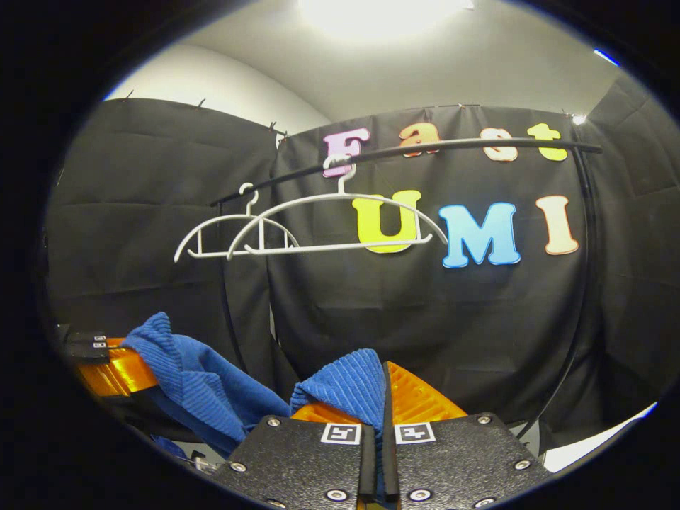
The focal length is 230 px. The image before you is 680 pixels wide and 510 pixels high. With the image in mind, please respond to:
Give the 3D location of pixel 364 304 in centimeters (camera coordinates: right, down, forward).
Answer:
(10.1, 24.3, 94.8)

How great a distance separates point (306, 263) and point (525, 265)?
981 mm

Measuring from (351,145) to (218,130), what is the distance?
765mm

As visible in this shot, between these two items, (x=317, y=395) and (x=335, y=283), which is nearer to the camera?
(x=317, y=395)

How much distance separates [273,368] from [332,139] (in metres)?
1.425

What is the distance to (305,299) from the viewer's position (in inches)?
41.39

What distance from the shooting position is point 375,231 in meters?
0.978

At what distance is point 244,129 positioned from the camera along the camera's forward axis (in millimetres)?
1082

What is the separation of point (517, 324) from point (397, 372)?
0.913 m

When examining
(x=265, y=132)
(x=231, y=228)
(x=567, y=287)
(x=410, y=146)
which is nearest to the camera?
(x=410, y=146)

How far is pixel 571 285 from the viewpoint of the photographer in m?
0.564

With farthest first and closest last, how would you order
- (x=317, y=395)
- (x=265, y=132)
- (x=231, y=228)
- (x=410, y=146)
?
1. (x=265, y=132)
2. (x=231, y=228)
3. (x=410, y=146)
4. (x=317, y=395)

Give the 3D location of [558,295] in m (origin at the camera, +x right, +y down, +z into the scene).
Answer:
(0.889, 0.191, 0.595)

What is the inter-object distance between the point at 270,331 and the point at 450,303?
0.872 m

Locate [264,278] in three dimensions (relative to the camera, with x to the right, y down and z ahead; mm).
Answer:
(-390, 134, 1115)

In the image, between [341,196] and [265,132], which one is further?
[265,132]

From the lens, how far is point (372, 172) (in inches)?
40.00

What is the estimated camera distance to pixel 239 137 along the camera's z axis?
3.460ft

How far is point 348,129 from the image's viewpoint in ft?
3.577

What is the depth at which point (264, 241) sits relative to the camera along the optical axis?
1150 mm

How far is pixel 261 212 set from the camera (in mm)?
1186

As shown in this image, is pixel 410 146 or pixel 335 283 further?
pixel 335 283

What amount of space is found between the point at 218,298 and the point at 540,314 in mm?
1391
